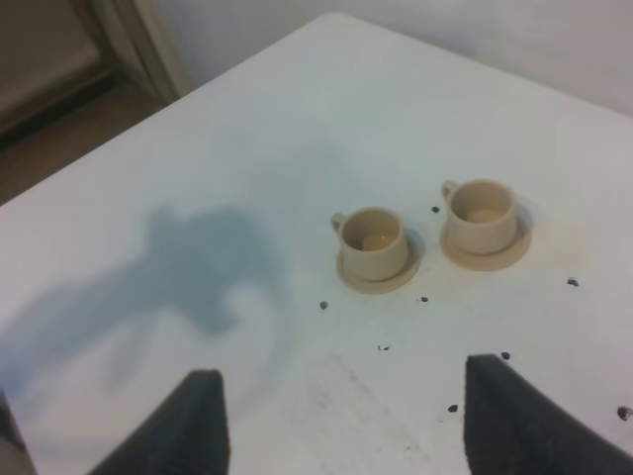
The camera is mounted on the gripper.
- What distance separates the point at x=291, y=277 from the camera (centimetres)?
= 53.3
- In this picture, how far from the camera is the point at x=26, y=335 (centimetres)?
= 55.4
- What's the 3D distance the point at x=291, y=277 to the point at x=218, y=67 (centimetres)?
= 88.2
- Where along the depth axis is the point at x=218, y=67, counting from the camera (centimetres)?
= 129.6
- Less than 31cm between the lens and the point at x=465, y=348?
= no
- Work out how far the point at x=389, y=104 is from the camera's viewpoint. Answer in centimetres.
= 67.4
